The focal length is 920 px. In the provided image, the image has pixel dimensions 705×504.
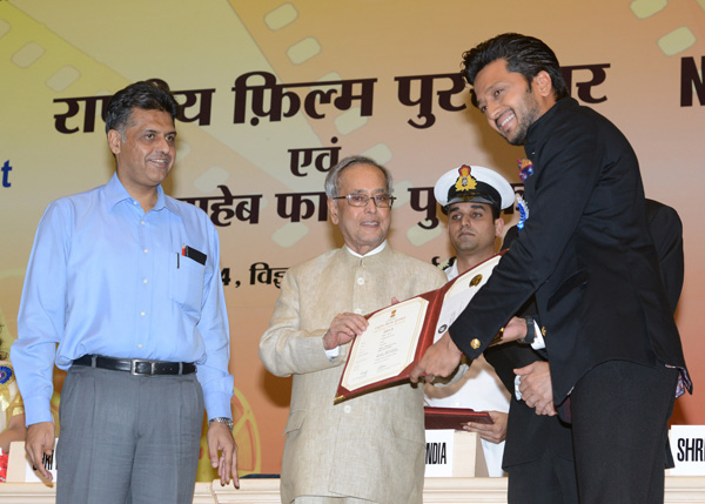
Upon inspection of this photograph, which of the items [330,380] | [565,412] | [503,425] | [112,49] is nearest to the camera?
[565,412]

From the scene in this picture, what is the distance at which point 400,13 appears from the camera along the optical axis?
613 centimetres

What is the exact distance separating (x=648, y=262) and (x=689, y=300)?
313 cm

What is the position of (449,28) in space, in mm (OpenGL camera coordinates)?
(633, 1457, -6008)

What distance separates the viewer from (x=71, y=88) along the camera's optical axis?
21.8ft

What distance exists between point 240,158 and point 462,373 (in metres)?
3.59

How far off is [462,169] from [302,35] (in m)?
2.27

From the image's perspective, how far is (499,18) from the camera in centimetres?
588

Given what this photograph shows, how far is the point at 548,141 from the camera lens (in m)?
2.49

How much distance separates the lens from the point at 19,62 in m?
6.73

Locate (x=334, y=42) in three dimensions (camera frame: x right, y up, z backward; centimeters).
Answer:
(-12, 141, -623)

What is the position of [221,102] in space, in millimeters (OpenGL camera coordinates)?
(-907, 1033, -6371)

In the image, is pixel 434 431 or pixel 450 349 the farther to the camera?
pixel 434 431

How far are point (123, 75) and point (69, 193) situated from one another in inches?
36.5

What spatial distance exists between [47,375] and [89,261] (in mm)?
391

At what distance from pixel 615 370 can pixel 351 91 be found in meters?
4.16

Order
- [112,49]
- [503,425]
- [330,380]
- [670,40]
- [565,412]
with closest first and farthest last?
[565,412], [330,380], [503,425], [670,40], [112,49]

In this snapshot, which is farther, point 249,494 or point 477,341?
point 249,494

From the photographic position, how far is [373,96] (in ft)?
19.9

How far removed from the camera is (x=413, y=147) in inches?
233

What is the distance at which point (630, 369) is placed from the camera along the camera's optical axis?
2248 mm

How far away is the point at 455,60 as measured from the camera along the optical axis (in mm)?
5961

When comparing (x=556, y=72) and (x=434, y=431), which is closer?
(x=556, y=72)
